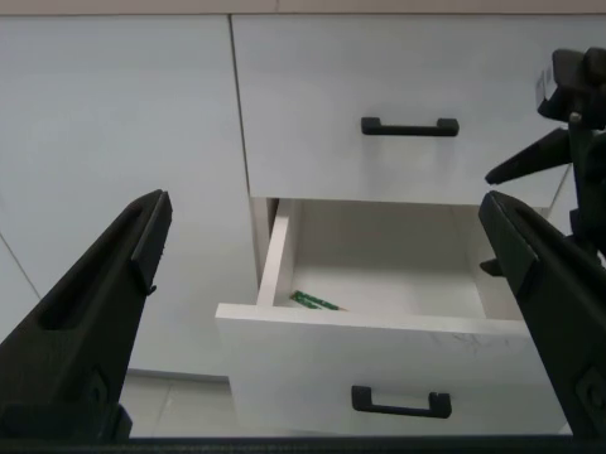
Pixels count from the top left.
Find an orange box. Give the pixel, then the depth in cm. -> I'd need a view that shows the orange box, and this one doesn't.
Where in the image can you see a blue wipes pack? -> I don't see a blue wipes pack.
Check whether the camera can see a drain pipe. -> no
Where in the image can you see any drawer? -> (376, 320)
